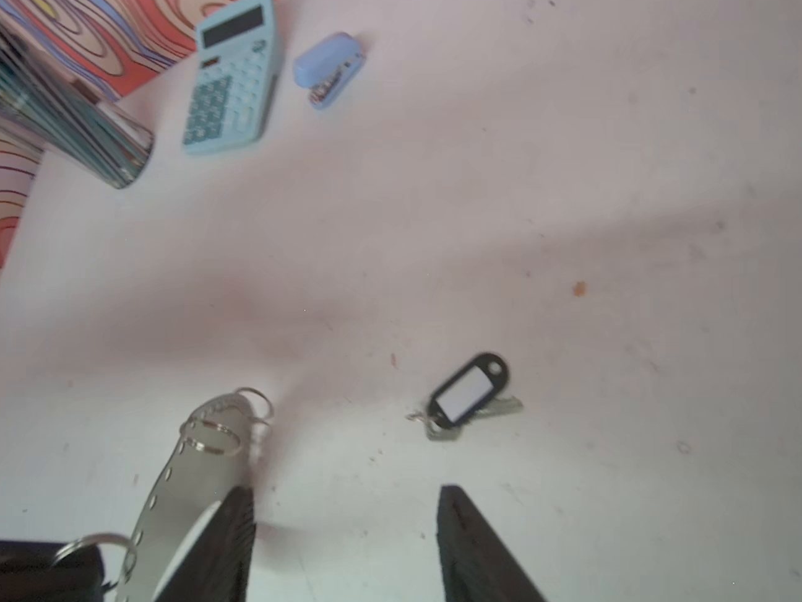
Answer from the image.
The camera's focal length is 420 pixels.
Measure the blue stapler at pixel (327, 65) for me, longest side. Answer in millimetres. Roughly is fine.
around 62 mm
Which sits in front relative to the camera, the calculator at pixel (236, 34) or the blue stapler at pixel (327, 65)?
the blue stapler
